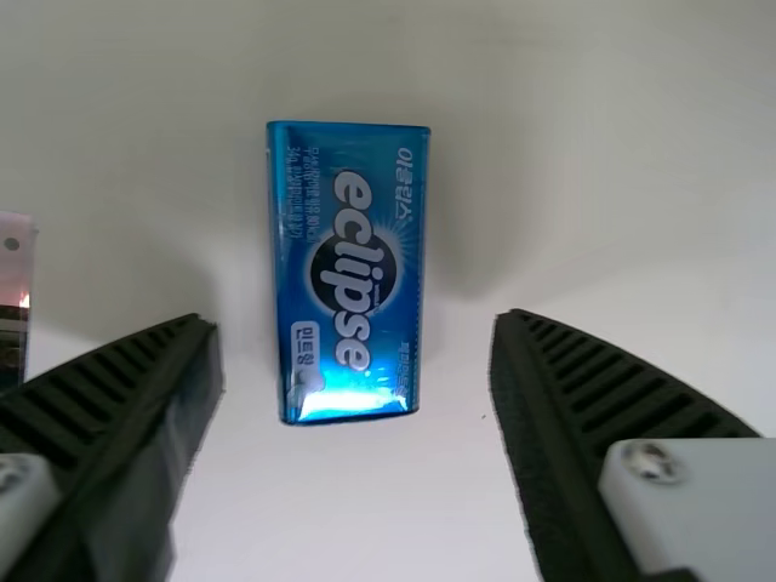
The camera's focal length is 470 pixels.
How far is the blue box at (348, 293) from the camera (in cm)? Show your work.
Actual span: about 7.2 cm
Edges: (348, 124), (348, 418)
Apparent span = 418 - 124 = 294 px
Depth = focal length * actual span / apparent span = 470 * 7.2 / 294 = 11.5 cm
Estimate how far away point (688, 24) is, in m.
0.12
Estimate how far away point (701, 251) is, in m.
0.15
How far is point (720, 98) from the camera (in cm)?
13.4
